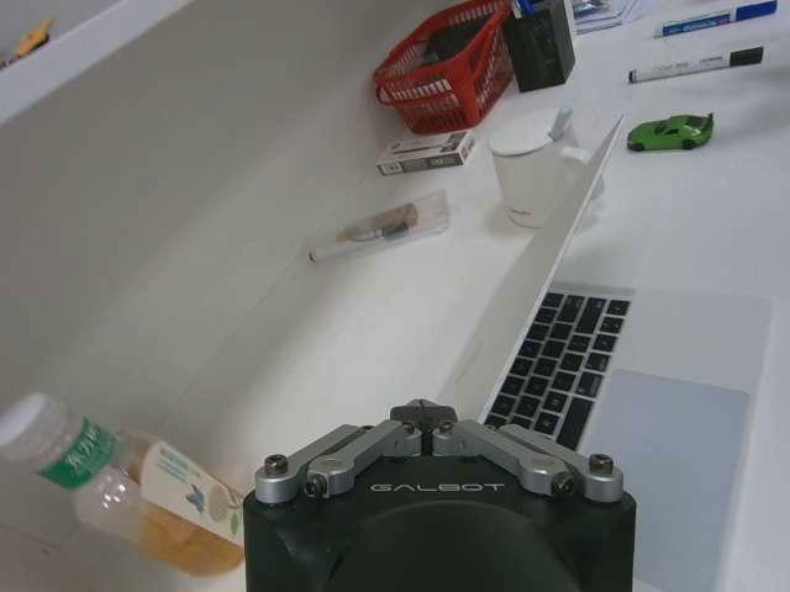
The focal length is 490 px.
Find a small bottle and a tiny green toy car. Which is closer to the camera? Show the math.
Small bottle: pixel (138, 490), depth ≈ 32.6 cm
Tiny green toy car: pixel (686, 132), depth ≈ 49.7 cm
Comparison: 32.6 < 49.7
Closer: small bottle
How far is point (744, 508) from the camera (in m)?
0.274
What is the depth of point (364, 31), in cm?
77.6
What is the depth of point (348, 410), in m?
0.466
